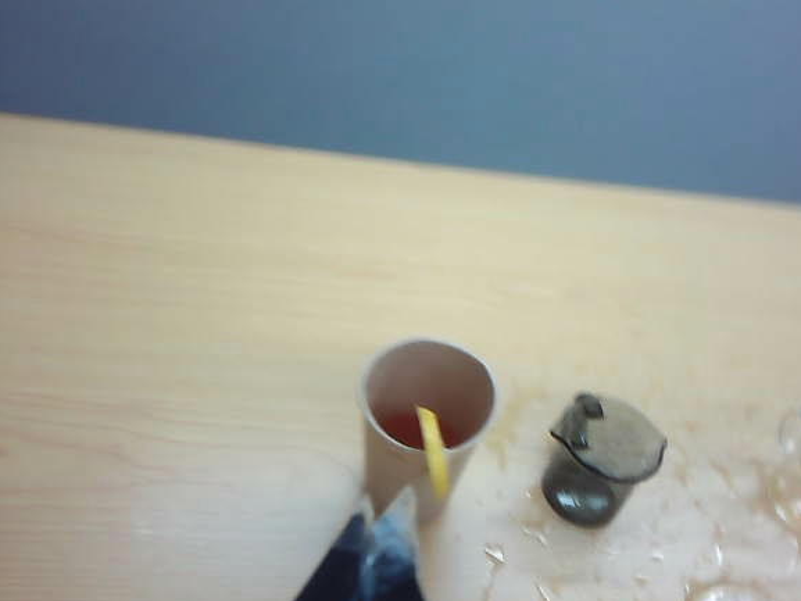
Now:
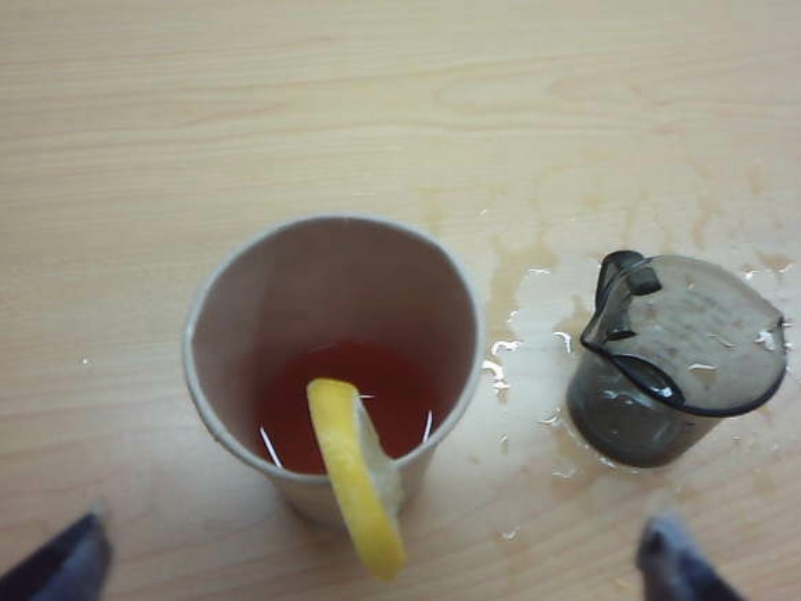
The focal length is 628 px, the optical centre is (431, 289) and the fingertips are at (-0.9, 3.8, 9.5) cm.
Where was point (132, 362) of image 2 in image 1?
[289, 408]
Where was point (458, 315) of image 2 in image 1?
[485, 400]
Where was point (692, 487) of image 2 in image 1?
[611, 545]
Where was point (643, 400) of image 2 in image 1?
[582, 472]
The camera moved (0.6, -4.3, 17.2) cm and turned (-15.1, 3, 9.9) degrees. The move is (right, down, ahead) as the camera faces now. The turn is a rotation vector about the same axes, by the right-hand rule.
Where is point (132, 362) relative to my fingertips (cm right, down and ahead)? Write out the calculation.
In image 1: (289, 408)
Lens distortion: small
With the camera's turn undone = (289, 408) rotated by (15.1, -3, -9.9) degrees = (265, 268)
Shift in x = 265 - 132 = 133 px
Pixels from centre = 265 - 431 = -166 px
Depth = (focal length · move right - pixels from centre · move ahead) / shift = (628 · 0.6 - (-166) · 17.2) / 133 = (376.8 - (-2855.2)) / 133 = 3232 / 133 = 24.3 cm
Right of the camera = (x - centre x) · depth / focal length = (132 - 431) · 24.3 / 628 = -11.6 cm
Down from the camera = (y - centre y) · depth / focal length = (362 - 289) · 24.3 / 628 = 2.8 cm
From the fingertips = (right, down, depth) - fingertips = (-11.6, 2.8, 24.3) - (-0.9, 3.8, 9.5) = (-10.7, -1.0, 14.8) cm
Between the fingers? no
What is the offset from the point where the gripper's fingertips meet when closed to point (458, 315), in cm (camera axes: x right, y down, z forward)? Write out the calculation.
In image 1: (485, 400)
Lens distortion: small
With the camera's turn undone = (485, 400) rotated by (15.1, -3, -9.9) degrees = (455, 226)
Shift in y = 226 - 315 = -89 px
Pixels from centre = 226 - 289 = -63 px
Depth = (focal length · move down - pixels from centre · move ahead) / shift = (628 · (-4.3) - (-63) · 17.2) / (-89) = (-2700.4 - (-1083.6)) / (-89) = -1616.8 / (-89) = 18.2 cm
Right of the camera = (x - centre x) · depth / focal length = (458 - 431) · 18.2 / 628 = 0.8 cm
Down from the camera = (y - centre y) · depth / focal length = (315 - 289) · 18.2 / 628 = 0.8 cm
From the fingertips = (right, down, depth) - fingertips = (0.8, 0.8, 18.2) - (-0.9, 3.8, 9.5) = (1.7, -3.0, 8.7) cm
Between the fingers? no
